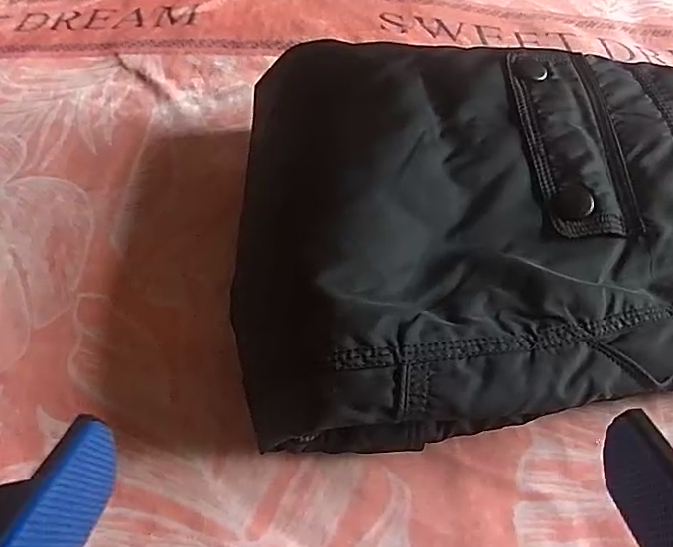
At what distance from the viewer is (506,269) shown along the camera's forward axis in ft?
0.843

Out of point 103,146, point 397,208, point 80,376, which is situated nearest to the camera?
point 397,208

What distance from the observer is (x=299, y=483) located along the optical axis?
272mm

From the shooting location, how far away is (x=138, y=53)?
1.620 ft

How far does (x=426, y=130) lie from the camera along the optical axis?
0.956 feet

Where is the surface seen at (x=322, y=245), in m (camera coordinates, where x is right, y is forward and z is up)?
(-0.006, 0.254, 0.012)

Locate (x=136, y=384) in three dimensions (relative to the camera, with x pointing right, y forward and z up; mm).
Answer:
(-103, 300, -58)

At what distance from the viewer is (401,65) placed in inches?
12.44

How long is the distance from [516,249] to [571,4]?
433 millimetres

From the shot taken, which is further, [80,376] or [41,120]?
[41,120]

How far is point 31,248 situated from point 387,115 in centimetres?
23.6

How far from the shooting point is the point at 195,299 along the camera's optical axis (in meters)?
0.334

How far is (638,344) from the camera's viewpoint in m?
0.234

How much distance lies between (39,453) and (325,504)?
0.146 metres

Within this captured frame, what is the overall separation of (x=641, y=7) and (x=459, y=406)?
1.875 ft

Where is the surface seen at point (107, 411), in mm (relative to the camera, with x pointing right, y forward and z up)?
(-116, 290, -71)

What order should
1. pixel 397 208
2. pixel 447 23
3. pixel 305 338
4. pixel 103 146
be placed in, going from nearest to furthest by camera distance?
pixel 305 338 < pixel 397 208 < pixel 103 146 < pixel 447 23

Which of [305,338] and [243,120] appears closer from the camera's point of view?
[305,338]

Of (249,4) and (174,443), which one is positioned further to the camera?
(249,4)

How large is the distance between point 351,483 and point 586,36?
469 millimetres

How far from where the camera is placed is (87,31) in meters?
0.526

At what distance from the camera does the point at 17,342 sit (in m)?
0.312

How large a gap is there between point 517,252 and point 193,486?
18.4 centimetres
